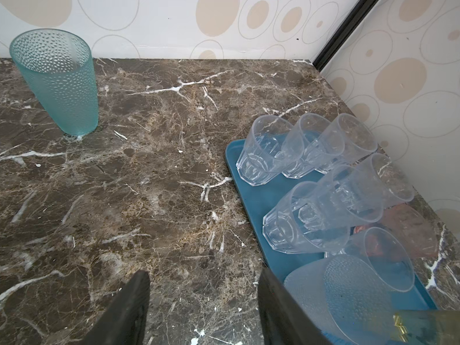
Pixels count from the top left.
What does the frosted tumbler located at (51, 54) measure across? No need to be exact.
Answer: 8 centimeters
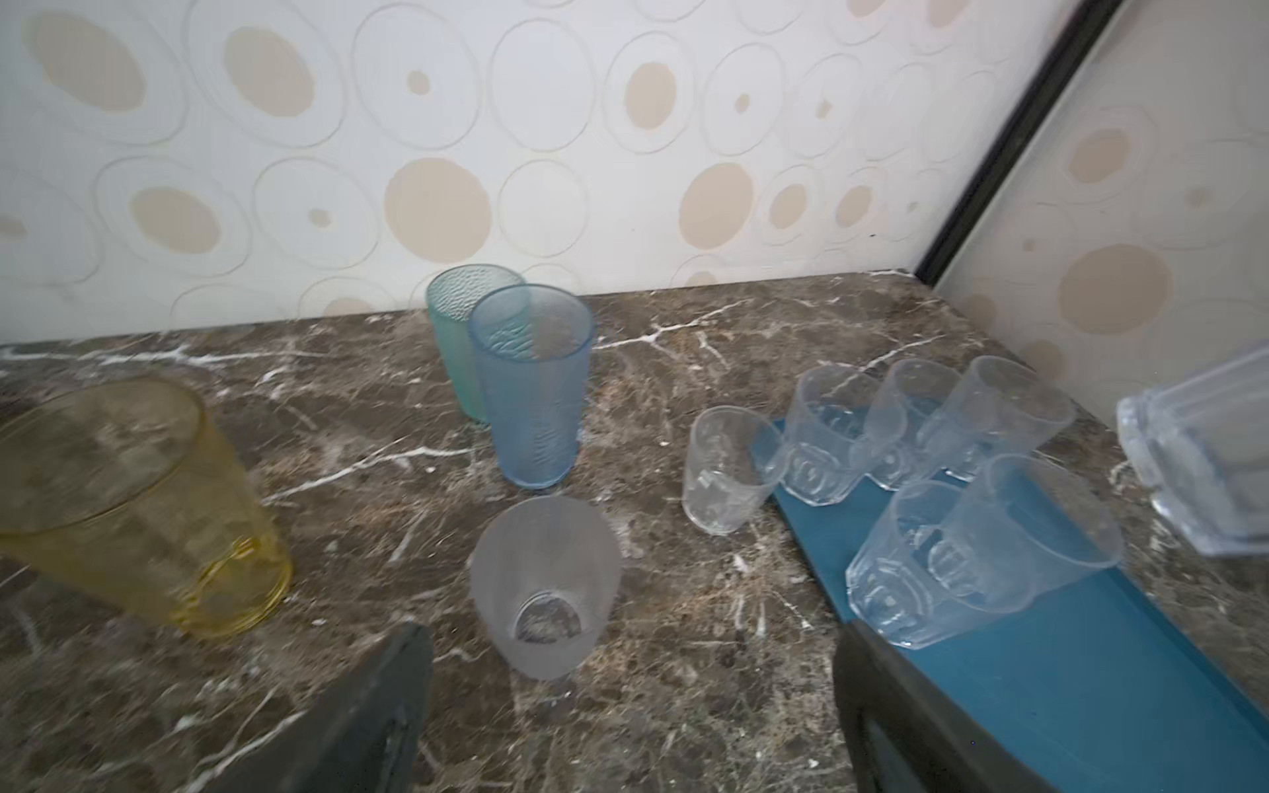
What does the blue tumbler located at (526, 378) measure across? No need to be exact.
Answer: 7 centimeters
